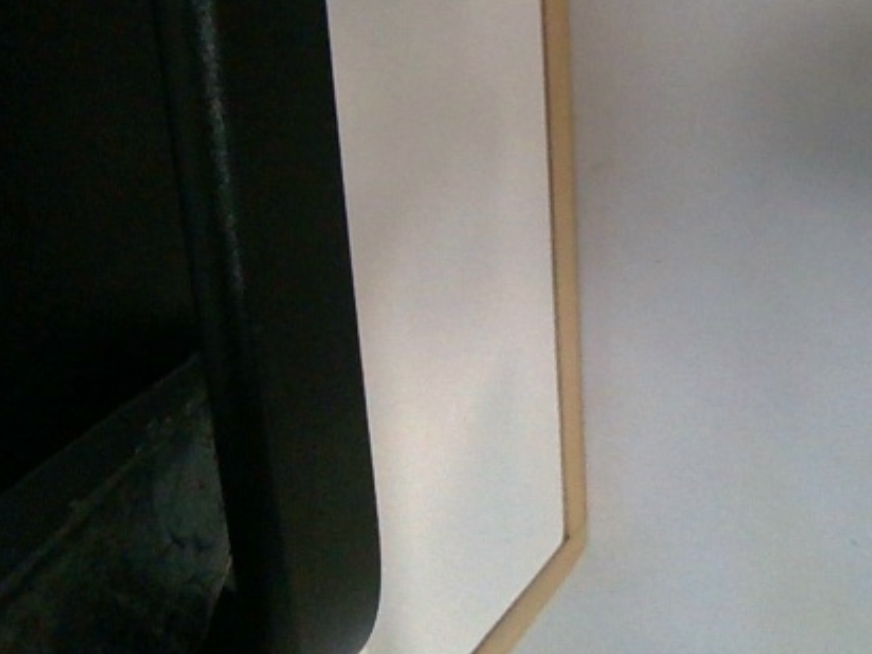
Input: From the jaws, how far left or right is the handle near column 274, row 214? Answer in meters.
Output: 0.034 m left
